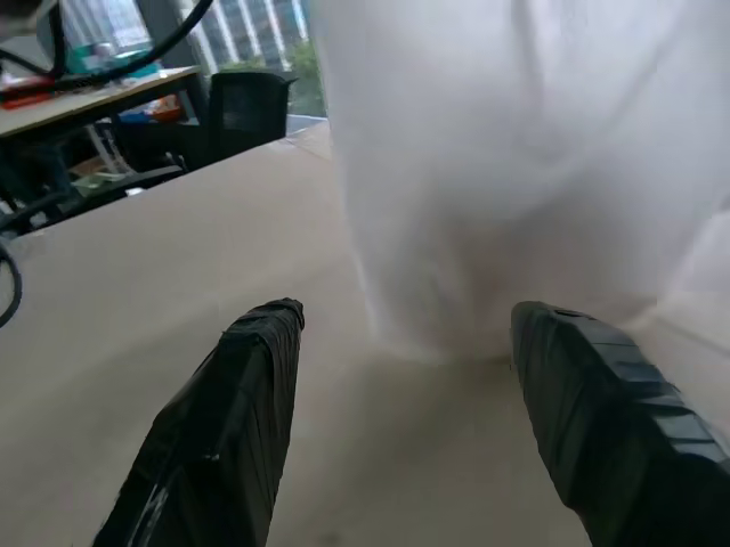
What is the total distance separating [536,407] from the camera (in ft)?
0.271

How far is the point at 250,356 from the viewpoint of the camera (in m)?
0.071

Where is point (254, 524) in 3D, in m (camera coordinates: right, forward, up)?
(-0.016, 0.067, -0.038)

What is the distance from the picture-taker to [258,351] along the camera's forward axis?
72mm

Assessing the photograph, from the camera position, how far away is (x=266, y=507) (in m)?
0.071

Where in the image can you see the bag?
(502, 171)

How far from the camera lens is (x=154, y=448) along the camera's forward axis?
2.37 inches

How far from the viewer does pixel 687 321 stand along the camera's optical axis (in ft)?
0.744

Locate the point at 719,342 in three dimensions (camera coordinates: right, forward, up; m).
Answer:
(0.172, 0.212, -0.034)

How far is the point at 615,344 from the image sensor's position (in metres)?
0.071

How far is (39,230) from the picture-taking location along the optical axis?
54.9 cm
